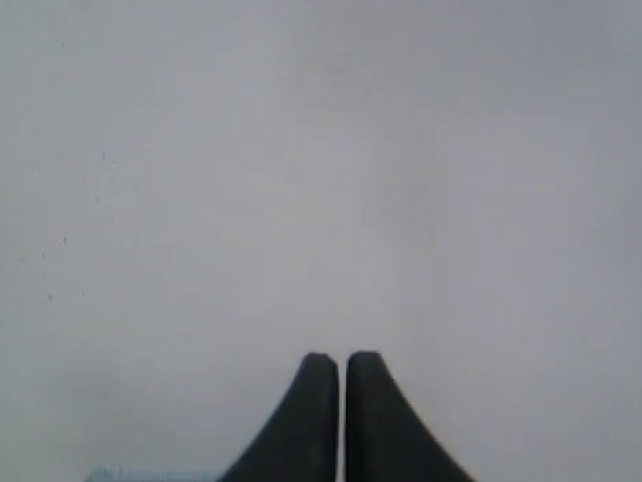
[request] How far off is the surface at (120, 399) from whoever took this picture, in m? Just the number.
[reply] 0.817
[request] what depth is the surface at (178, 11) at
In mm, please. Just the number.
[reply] 709
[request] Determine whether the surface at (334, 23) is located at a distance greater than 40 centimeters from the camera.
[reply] Yes.
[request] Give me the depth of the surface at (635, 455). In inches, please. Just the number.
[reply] 28.3
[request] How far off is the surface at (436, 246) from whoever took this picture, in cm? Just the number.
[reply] 70.9
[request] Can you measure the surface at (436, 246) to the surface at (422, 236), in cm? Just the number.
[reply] 1.8
